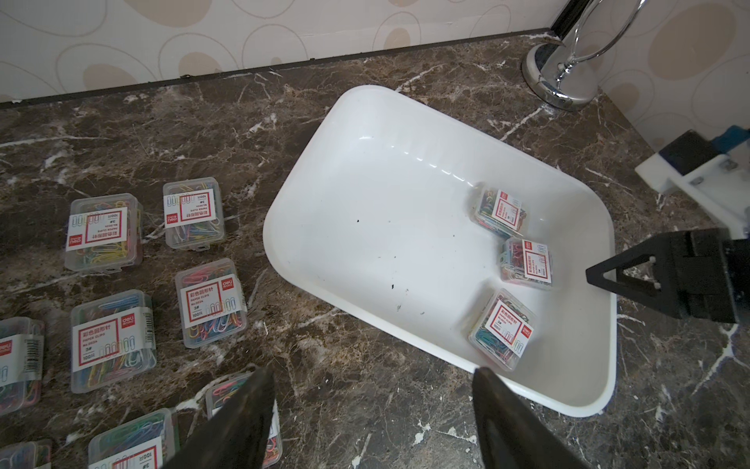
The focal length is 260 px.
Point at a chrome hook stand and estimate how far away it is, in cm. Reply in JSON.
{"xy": [558, 74], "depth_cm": 48.6}
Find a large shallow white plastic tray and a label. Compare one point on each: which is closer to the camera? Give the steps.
Large shallow white plastic tray: at (373, 238), depth ≈ 32.0 cm
Label: at (95, 228), depth ≈ 25.2 cm
Comparison: 25.2 < 32.0
Closer to the camera: label
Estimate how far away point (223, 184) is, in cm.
31.8
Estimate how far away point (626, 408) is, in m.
0.30
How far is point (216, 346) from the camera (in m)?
0.26
